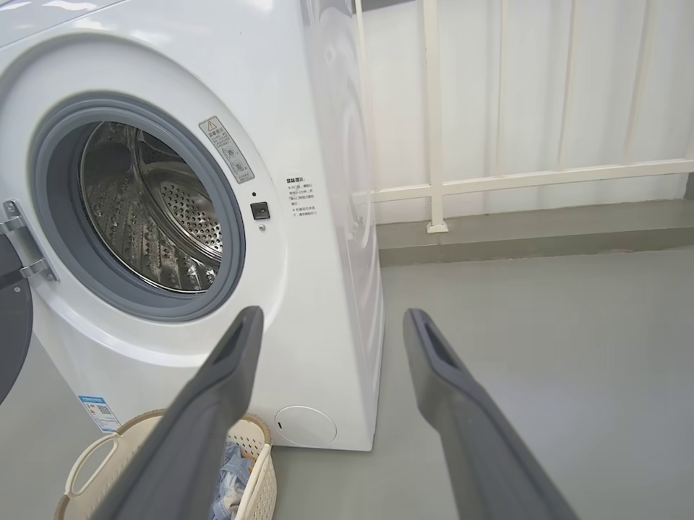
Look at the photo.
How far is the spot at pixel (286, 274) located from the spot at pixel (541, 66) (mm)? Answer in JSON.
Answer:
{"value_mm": 1045}
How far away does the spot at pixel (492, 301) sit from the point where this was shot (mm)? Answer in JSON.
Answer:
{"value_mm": 995}
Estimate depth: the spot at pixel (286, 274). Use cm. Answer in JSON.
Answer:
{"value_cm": 45}
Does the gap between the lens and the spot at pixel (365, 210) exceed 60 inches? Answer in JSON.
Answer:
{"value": false}
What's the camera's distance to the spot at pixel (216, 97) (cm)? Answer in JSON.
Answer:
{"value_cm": 37}
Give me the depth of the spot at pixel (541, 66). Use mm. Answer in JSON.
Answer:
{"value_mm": 1046}
